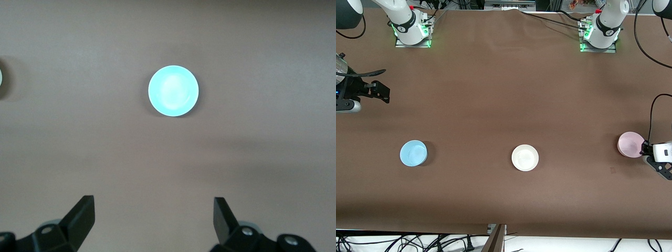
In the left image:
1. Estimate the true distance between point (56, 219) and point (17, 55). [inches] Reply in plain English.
Around 18.5 inches.
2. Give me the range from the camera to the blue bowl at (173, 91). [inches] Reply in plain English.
Estimated at 20.6 inches.
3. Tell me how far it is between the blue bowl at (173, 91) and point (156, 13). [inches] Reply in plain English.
7.7 inches
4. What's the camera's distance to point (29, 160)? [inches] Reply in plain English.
Its depth is about 22.5 inches.
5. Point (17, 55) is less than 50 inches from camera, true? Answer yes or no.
Yes.
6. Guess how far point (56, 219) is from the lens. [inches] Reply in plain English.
It's about 23.6 inches away.
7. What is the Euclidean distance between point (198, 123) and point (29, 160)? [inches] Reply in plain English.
It's about 19.2 inches.
